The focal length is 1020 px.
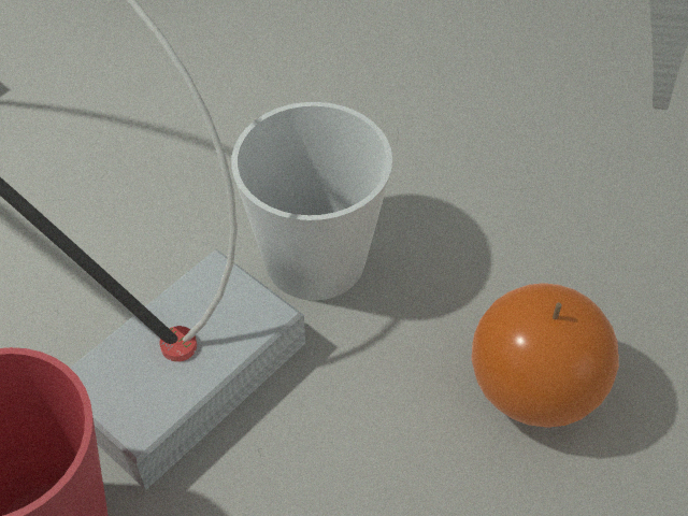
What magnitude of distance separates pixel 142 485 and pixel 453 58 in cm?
34.8

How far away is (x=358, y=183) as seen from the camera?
21.51 inches

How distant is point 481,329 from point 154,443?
0.532ft

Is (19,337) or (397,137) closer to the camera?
(19,337)

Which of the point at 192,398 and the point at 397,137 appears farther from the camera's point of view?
the point at 397,137

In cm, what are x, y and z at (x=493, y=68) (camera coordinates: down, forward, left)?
(-12.3, 66.4, -9.7)

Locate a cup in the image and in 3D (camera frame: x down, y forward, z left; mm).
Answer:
(313, 180), at (-43, 559, 17)

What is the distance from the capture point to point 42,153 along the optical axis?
0.618 meters

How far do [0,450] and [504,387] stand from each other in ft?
0.755

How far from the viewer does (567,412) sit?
0.469 m

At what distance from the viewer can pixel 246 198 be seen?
489 millimetres

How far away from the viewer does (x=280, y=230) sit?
493 millimetres

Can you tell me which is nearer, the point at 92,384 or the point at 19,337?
the point at 92,384

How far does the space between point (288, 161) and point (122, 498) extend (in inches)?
7.63

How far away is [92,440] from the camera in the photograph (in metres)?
0.395

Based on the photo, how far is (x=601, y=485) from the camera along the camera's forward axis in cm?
48.6

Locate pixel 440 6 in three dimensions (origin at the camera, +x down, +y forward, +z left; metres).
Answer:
(-0.173, 0.702, -0.066)

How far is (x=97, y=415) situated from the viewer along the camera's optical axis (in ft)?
1.552
